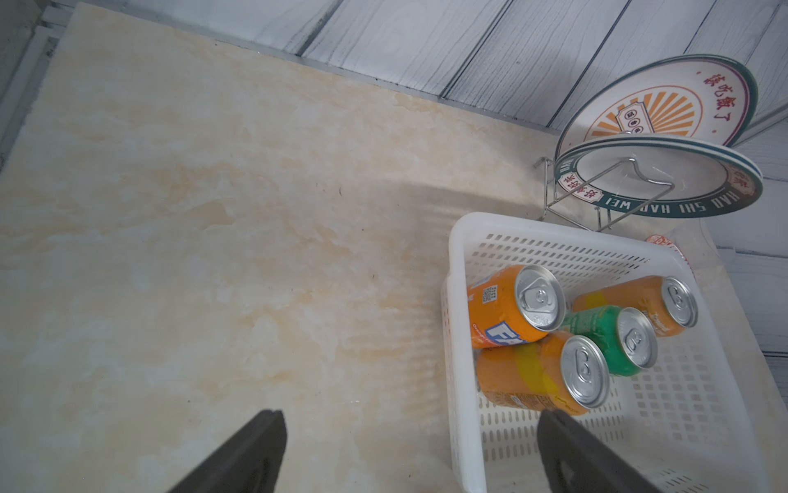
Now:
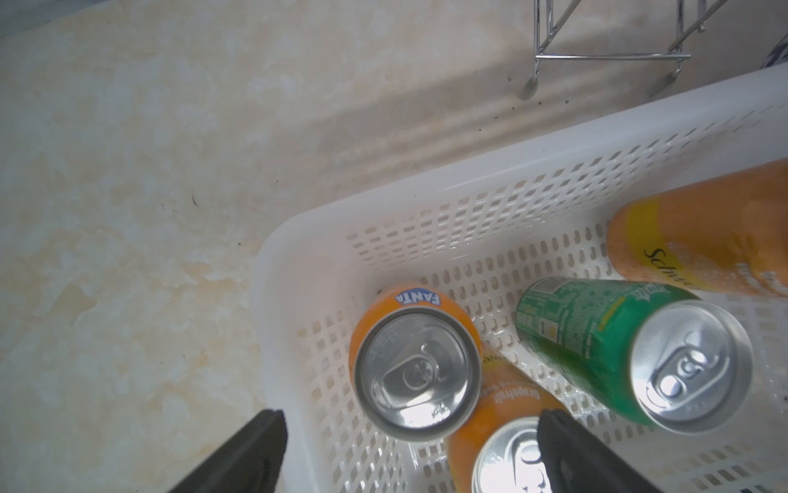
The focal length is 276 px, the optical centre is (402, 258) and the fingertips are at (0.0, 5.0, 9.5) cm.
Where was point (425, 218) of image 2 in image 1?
[519, 244]
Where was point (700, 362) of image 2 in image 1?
[640, 337]
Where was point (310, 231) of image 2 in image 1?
[480, 221]
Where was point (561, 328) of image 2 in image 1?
[573, 325]
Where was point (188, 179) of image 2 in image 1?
[340, 177]
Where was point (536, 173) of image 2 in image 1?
[569, 243]
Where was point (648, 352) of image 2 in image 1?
[621, 327]
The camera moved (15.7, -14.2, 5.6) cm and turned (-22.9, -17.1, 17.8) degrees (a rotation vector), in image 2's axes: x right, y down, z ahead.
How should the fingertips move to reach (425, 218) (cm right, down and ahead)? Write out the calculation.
Match in image 1: (519, 244)
Lens distortion: small
With the camera's turn undone = (519, 244) rotated by (22.9, 17.1, -17.8) degrees = (629, 40)
Shift in x = 629 − 425 = 204 px
Pixels from centre = 629 − 402 = 227 px
Depth = (focal length × move right − pixels from centre × move ahead) ÷ shift = (276 × 15.7 − 227 × 5.6) ÷ 204 = (4333.2 − 1271.2) ÷ 204 = 3062 ÷ 204 = 15.0 cm
Right of the camera ≈ 1.3 cm
Down from the camera ≈ -2.0 cm
From the fingertips = (right, down, depth) − fingertips = (1.3, -2.0, 15.0) − (0.0, 5.0, 9.5) = (1.3, -7.0, 5.5) cm
Between the fingers? no
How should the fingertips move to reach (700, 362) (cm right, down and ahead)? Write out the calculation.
Match in image 1: (640, 337)
Lens distortion: small
With the camera's turn undone = (640, 337) rotated by (22.9, 17.1, -17.8) degrees = (851, 106)
Shift in y = 106 − 362 = -256 px
Pixels from centre = 106 − 258 = -152 px
Depth = (focal length × move down − pixels from centre × move ahead) ÷ shift = (276 × (-14.2) − (-152) × 5.6) ÷ (-256) = (-3919.2 − (-851.2)) ÷ (-256) = -3068 ÷ (-256) = 12.0 cm
Right of the camera ≈ 13.0 cm
Down from the camera ≈ 4.2 cm
From the fingertips = (right, down, depth) − fingertips = (13.0, 4.2, 12.0) − (0.0, 5.0, 9.5) = (13.0, -0.8, 2.5) cm
Between the fingers? no
